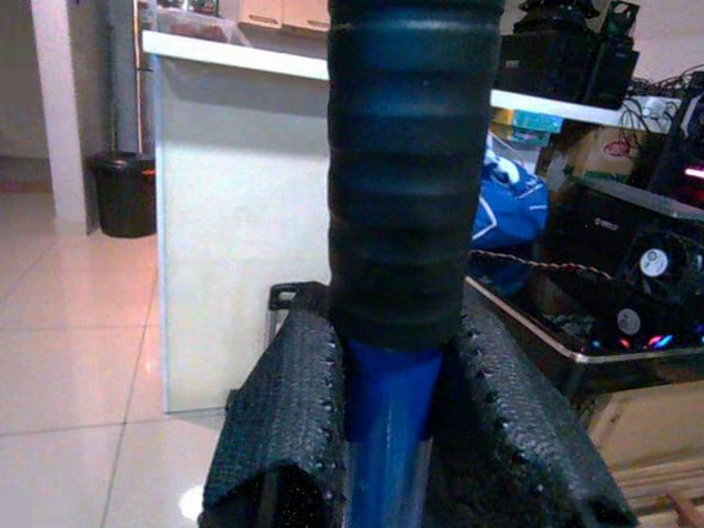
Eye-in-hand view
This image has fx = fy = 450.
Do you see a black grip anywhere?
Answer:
yes
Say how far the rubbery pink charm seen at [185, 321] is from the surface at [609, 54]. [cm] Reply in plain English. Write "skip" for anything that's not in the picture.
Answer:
skip
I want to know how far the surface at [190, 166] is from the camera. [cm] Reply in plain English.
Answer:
From where the picture was taken, the surface at [190, 166] is about 103.0 centimeters away.
